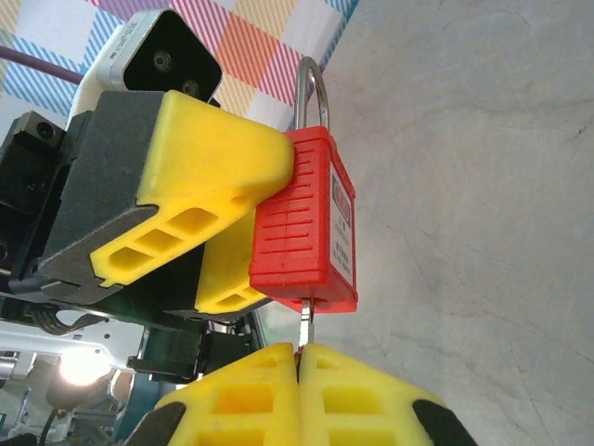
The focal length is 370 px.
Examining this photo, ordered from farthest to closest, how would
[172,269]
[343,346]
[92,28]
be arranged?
[92,28] → [343,346] → [172,269]

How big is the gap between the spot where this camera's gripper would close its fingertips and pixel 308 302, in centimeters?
1.6

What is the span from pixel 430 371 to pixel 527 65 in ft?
0.761

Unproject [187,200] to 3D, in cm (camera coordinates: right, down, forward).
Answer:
(-2.5, -0.6, 8.7)

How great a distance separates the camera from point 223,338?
481 mm

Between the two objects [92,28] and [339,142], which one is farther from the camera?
[92,28]

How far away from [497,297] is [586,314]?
49 mm

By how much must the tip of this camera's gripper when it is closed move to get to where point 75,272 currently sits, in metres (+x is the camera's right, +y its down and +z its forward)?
(-0.060, -0.022, 0.005)

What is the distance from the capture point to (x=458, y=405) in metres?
0.230

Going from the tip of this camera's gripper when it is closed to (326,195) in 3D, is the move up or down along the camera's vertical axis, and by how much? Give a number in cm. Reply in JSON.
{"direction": "up", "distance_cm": 4.2}

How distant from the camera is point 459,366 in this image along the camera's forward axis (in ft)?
0.781

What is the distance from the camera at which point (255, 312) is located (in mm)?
531

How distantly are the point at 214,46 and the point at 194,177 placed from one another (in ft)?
1.930

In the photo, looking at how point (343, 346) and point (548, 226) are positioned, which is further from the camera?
point (343, 346)

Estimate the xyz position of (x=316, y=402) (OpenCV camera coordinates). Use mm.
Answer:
(4, 31, 64)

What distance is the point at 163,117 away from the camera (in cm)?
9.3

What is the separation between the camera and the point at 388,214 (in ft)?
1.140

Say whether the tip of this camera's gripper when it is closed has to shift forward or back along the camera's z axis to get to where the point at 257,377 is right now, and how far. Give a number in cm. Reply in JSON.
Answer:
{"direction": "back", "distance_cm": 2.1}

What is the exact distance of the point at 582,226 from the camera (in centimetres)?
20.1

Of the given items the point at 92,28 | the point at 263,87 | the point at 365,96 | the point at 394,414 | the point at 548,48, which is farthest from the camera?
the point at 263,87

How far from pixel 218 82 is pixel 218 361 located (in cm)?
36.8

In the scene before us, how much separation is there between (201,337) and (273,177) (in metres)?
0.418

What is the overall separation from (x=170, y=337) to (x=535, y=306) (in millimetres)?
369

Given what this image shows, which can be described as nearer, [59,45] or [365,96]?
[365,96]

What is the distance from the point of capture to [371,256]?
1.150 ft

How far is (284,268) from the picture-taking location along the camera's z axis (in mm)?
89

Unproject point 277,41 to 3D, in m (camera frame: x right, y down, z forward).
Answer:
(-0.025, -0.310, 0.615)
